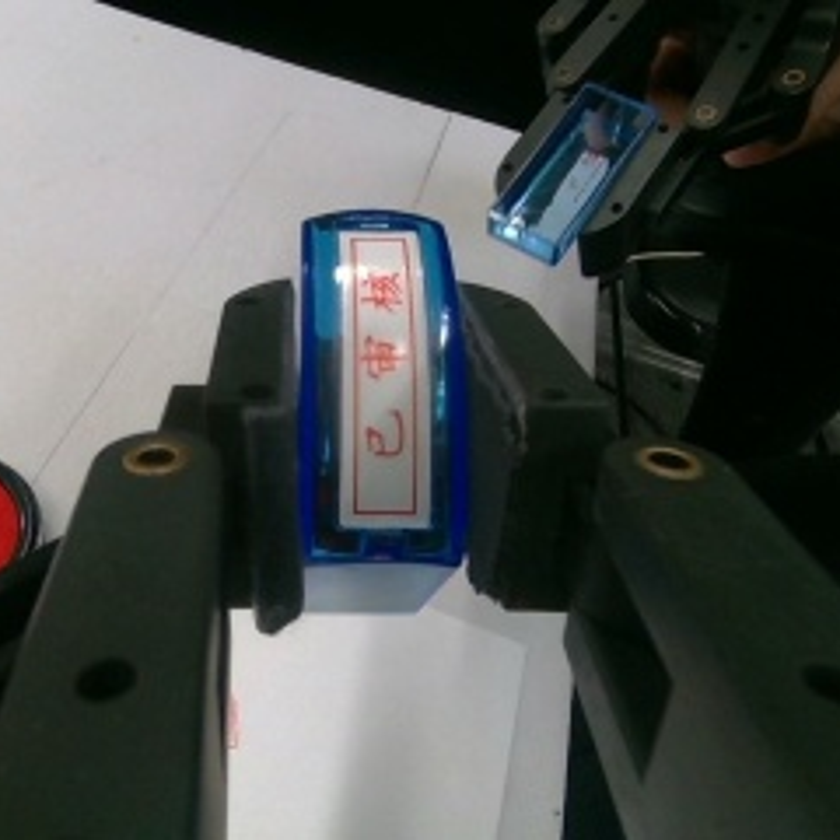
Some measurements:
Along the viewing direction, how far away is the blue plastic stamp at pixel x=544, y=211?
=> Estimated at 205 millimeters.
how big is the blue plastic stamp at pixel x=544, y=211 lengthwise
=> Roughly 52 millimeters.
